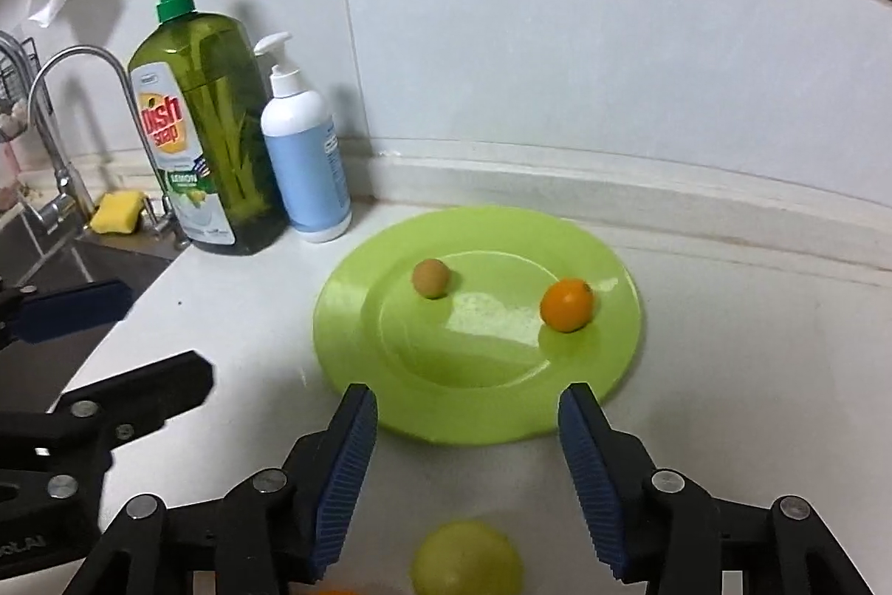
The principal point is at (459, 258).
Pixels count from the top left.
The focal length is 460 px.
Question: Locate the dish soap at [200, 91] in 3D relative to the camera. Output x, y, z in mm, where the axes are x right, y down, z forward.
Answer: (-210, -141, 295)

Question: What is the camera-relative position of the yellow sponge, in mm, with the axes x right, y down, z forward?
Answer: (-474, -81, 484)

